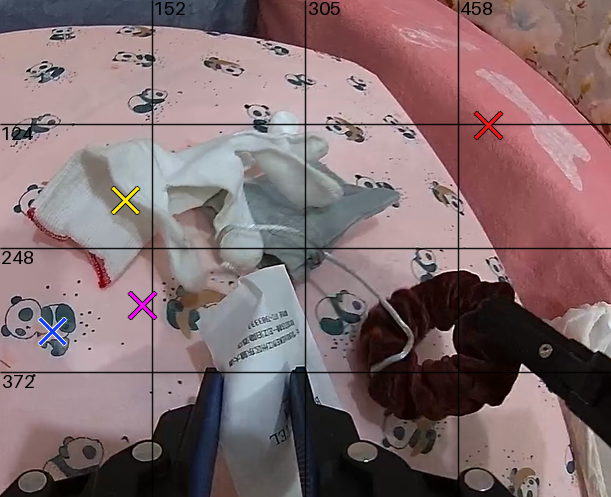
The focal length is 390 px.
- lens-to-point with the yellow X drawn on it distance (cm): 15
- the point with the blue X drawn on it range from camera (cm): 13
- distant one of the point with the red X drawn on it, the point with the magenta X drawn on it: point with the red X drawn on it
